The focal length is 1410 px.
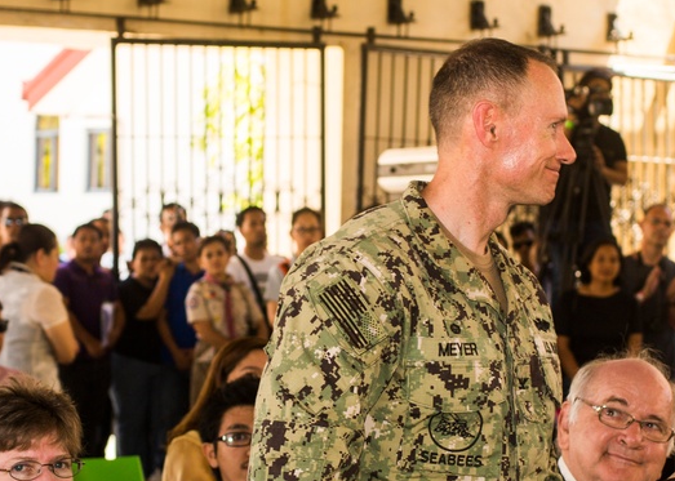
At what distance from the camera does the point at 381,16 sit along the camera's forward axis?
1034 cm

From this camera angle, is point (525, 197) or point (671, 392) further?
point (671, 392)

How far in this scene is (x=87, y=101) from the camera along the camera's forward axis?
18.8m

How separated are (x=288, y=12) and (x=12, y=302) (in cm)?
438

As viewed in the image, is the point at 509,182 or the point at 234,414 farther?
the point at 234,414

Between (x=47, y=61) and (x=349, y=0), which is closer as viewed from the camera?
(x=349, y=0)

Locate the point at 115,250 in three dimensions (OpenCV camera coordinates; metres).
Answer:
(-1.42, 0.07, 8.93)

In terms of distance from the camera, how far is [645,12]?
37.8 ft

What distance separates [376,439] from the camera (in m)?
2.03

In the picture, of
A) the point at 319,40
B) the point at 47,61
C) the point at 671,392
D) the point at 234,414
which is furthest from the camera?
the point at 47,61

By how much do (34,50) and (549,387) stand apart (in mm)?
19652

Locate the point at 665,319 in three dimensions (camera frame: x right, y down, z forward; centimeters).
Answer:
(171, 41, 741)

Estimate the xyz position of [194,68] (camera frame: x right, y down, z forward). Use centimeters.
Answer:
(-116, -139, 1138)

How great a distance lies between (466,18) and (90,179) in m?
9.86

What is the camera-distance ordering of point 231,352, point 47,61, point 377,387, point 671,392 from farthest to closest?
point 47,61
point 231,352
point 671,392
point 377,387

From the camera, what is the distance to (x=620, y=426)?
9.47 feet

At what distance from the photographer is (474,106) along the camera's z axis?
2.15 metres

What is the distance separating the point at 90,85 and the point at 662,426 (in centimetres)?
1649

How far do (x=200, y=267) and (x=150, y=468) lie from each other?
45.6 inches

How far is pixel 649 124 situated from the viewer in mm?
11628

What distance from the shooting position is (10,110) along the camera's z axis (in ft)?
69.5

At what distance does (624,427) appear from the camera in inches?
114

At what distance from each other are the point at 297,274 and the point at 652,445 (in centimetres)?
117
